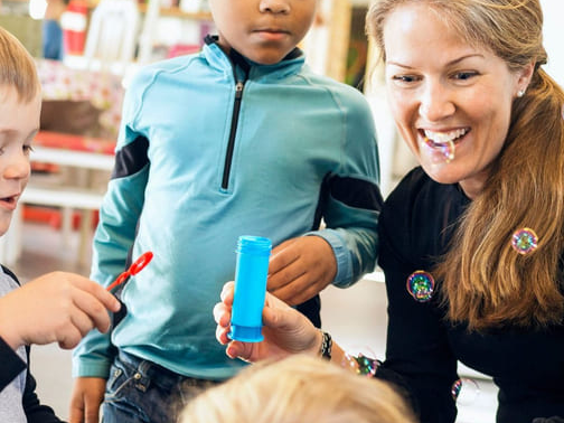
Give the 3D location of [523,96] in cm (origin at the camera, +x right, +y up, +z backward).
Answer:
(26, 13, -105)

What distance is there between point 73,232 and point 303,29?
15.7ft

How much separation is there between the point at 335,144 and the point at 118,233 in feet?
1.07

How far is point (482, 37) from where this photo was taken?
0.97 m

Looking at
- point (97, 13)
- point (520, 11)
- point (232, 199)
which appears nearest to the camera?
point (520, 11)

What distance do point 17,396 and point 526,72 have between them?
2.00 feet

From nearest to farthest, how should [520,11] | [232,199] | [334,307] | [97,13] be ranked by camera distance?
[520,11] → [232,199] → [334,307] → [97,13]

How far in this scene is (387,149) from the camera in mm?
4240

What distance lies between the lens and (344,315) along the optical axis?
7.26ft

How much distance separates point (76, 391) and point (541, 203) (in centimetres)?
66

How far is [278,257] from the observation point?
42.8 inches

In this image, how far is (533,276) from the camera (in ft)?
3.25

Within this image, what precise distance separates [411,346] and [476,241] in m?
0.20

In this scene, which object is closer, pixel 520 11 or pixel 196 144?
pixel 520 11

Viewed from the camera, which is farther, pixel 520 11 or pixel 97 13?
pixel 97 13

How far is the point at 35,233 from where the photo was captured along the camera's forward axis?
572 centimetres

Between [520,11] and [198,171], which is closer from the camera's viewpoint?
[520,11]

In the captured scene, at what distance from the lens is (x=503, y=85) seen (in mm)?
1003

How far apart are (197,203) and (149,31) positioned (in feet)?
13.7

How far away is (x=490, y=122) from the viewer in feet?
3.31

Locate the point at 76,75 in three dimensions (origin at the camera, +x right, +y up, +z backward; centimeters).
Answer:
(-78, 52, -383)

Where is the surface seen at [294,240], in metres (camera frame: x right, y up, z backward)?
(0.02, -0.03, -1.11)

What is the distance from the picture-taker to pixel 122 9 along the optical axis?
4.90 m
